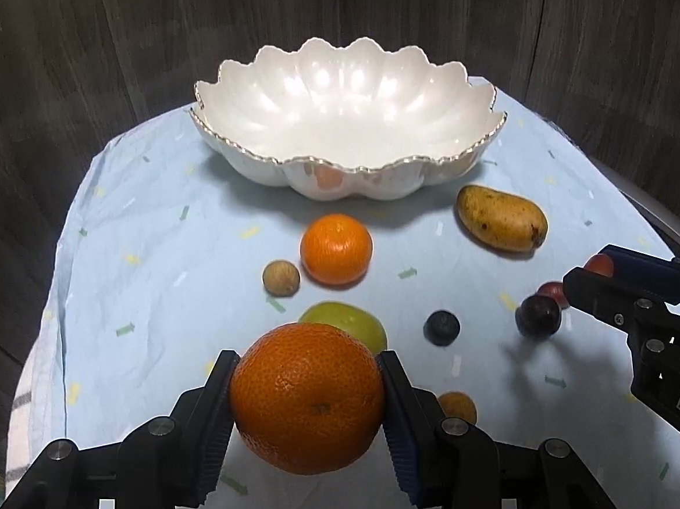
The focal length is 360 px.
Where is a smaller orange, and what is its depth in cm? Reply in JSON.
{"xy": [335, 242], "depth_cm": 21.1}
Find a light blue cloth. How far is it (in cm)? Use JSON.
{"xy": [167, 244], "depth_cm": 25.6}
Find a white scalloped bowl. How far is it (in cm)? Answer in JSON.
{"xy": [332, 124], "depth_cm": 35.0}
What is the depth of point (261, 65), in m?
0.354
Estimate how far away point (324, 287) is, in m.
0.228
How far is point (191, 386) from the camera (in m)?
0.186
